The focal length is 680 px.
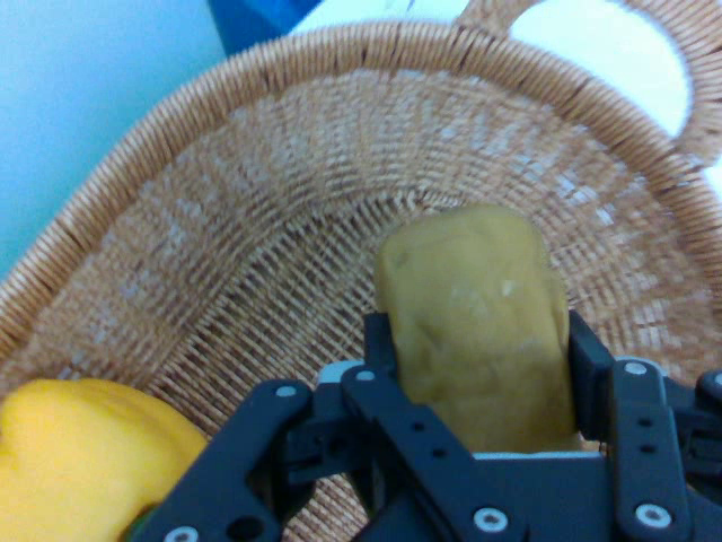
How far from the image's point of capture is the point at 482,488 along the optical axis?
0.099 metres

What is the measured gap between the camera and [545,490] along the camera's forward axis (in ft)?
0.357

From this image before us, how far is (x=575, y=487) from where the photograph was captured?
109 millimetres

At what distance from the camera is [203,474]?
114mm

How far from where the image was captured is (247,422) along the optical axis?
0.425 feet

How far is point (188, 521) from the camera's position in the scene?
102 millimetres

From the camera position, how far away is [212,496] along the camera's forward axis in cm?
10.8

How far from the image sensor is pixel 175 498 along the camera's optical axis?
0.351 feet

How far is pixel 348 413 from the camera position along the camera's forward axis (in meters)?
0.141

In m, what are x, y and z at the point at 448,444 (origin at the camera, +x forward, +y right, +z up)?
(0.111, 0.014, -0.028)
